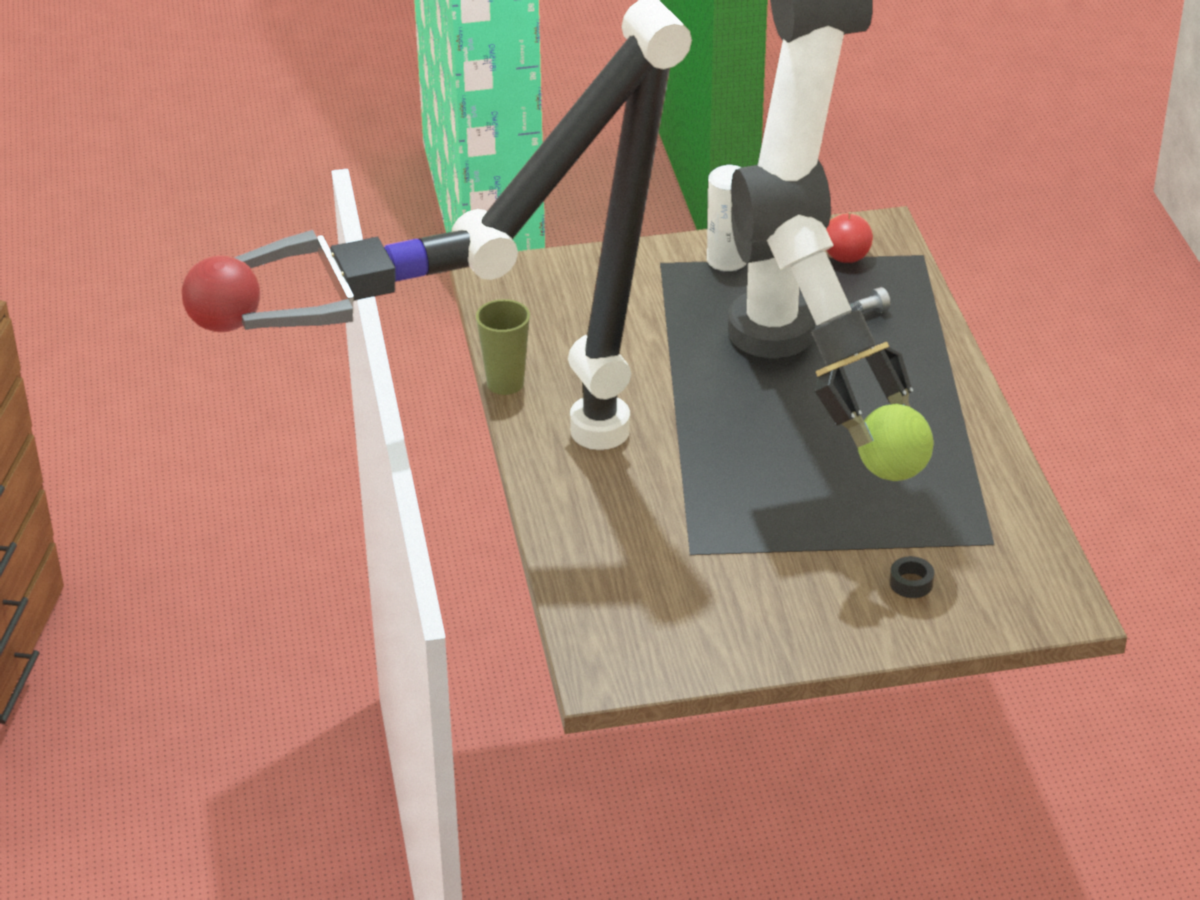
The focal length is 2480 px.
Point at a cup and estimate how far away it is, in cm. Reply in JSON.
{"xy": [504, 344], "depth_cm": 296.5}
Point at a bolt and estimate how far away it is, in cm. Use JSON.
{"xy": [873, 302], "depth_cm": 312.8}
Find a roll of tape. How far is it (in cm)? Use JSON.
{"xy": [909, 585], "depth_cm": 273.0}
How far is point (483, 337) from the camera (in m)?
2.971
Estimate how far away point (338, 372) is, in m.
4.361
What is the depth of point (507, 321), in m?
3.014
